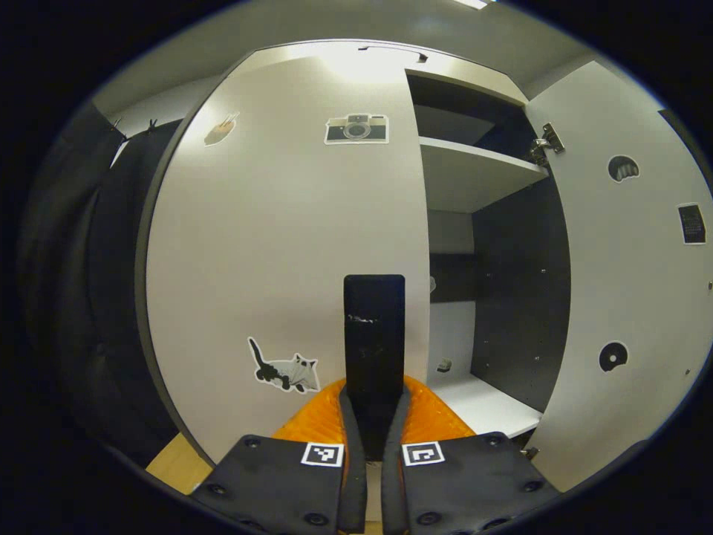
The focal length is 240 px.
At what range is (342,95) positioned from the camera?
0.182 meters

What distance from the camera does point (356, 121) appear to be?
179 mm

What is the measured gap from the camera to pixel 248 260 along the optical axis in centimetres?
16.2

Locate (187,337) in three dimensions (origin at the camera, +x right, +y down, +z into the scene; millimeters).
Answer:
(-141, 65, 153)

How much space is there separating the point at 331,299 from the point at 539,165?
0.378 meters

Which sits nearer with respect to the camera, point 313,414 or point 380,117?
point 313,414

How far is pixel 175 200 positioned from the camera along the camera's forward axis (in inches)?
6.32

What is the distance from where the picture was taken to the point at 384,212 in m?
0.173

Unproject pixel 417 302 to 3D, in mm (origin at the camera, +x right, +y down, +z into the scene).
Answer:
(44, 29, 169)

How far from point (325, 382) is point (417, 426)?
0.096m

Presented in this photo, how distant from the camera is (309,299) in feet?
0.535

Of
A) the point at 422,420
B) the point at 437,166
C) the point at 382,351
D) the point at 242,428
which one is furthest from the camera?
the point at 437,166

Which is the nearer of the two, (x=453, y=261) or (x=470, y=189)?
(x=470, y=189)

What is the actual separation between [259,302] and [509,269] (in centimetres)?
41.6

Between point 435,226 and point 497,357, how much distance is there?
0.350 metres

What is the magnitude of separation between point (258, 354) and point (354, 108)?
0.850 ft

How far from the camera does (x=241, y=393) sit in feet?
0.502

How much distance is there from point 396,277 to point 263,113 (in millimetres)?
217

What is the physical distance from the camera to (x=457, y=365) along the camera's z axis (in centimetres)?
48.7

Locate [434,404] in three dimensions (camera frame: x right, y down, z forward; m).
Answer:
(0.040, 0.081, 0.100)

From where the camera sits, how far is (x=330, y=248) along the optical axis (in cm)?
16.7

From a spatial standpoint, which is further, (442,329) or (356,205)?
(442,329)

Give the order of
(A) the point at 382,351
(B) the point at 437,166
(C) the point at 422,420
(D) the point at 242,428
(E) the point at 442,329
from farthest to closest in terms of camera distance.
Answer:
(E) the point at 442,329
(B) the point at 437,166
(D) the point at 242,428
(A) the point at 382,351
(C) the point at 422,420
